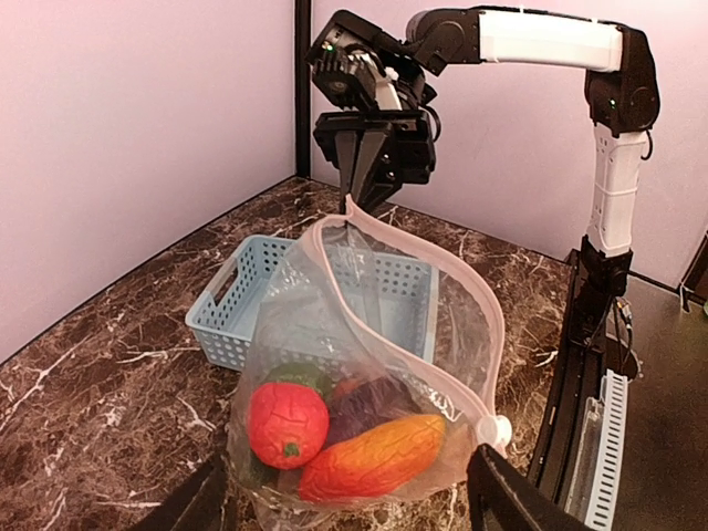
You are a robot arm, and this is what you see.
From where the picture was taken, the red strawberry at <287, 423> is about 0.231 meters away.
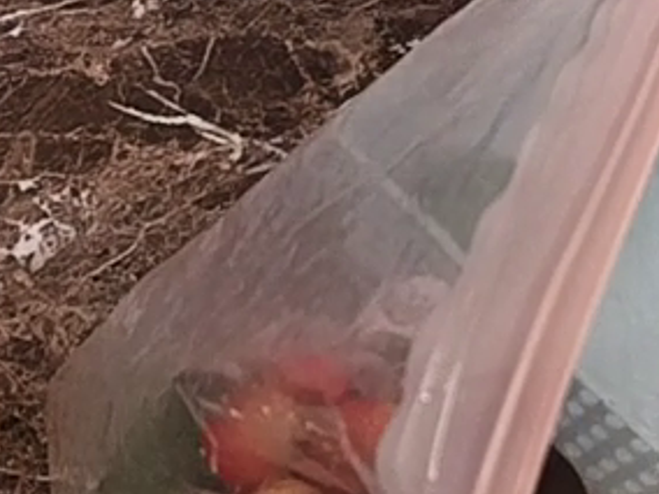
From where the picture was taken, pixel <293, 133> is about 0.440 meters away.
